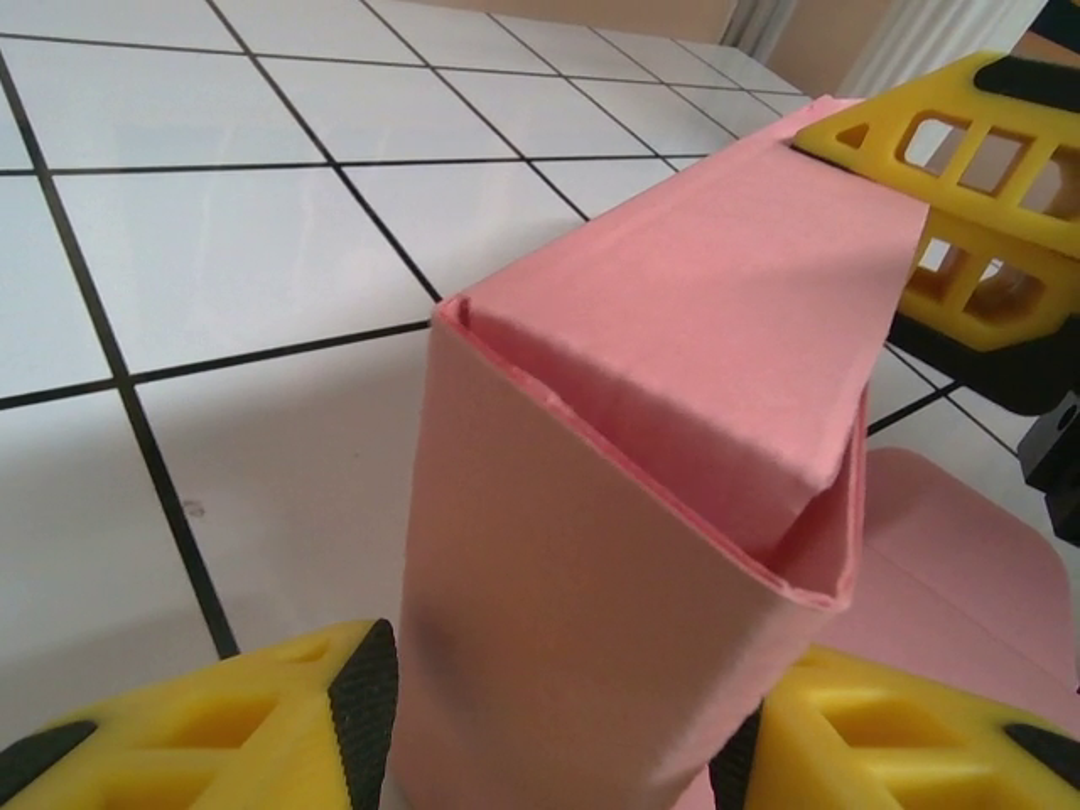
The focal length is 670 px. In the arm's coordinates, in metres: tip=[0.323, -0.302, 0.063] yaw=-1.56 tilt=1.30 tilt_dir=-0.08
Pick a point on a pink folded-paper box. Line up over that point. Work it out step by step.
Pink folded-paper box: at (635, 527)
Where the gripper would land: (546, 651)
Offset right in the image ≈ -0.006 m (measured in the arm's xy plane; from this camera angle, the point appears right of the landing spot)
Offset up in the image ≈ -0.010 m (measured in the arm's xy plane; from this camera angle, the point appears above the landing spot)
Image right, in the arm's axes = (cos(yaw), sin(yaw)) = (cos(-1.56), sin(-1.56)) = (0.011, -1.000)
Image up, in the arm's axes = (-sin(yaw), cos(yaw)) = (1.000, 0.011)
Move = offset right × image right + offset up × image up = -0.006 × (0.011, -1.000) + (-0.010) × (1.000, 0.011) = (-0.010, 0.006) m
New position = tip + move = (0.323, -0.302) + (-0.010, 0.006) = (0.313, -0.296) m
Length of the move = √((-0.010)² + 0.006²) = 0.012 m
Lined up already (within 0.02 m)? 0.012 < 0.02, so yes
